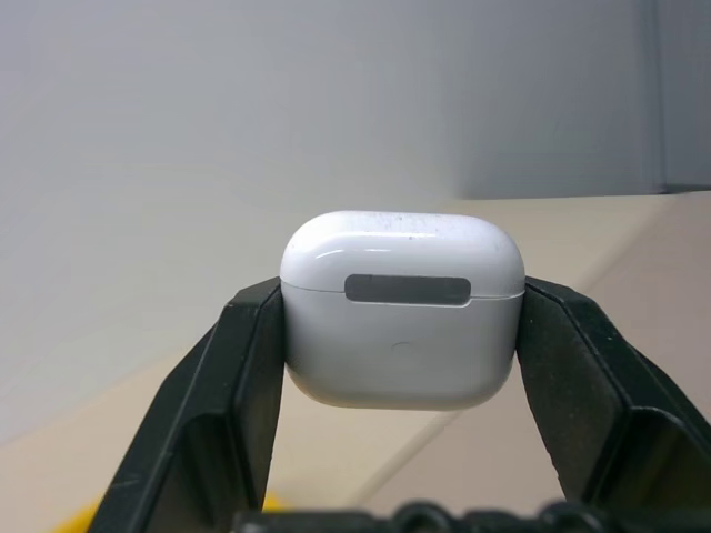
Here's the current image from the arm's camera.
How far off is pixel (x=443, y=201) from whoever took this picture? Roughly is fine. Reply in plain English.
The image puts pixel (x=443, y=201) at a depth of 897 millimetres.
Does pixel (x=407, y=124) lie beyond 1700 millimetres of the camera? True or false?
False.
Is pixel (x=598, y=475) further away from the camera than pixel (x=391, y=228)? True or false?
False.
